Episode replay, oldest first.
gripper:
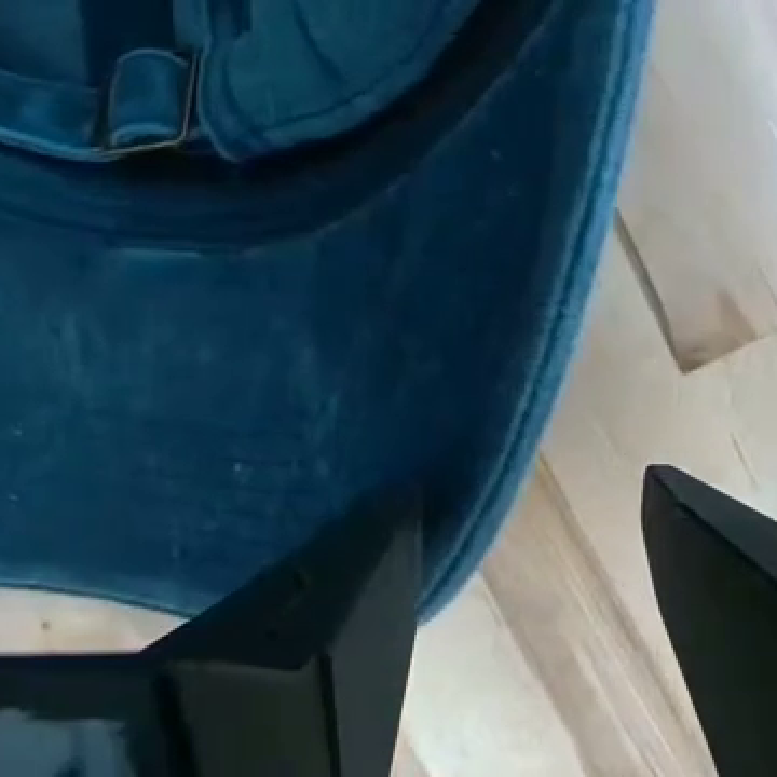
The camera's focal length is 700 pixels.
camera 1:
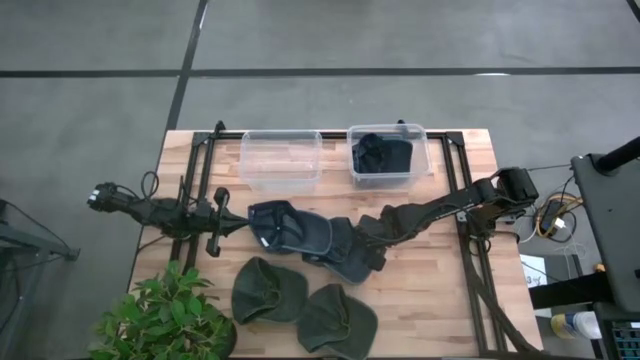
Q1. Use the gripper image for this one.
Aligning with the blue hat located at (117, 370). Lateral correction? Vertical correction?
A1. left 8.3 cm, then up 1.0 cm

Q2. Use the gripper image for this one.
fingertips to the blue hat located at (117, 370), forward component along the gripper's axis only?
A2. 3.6 cm

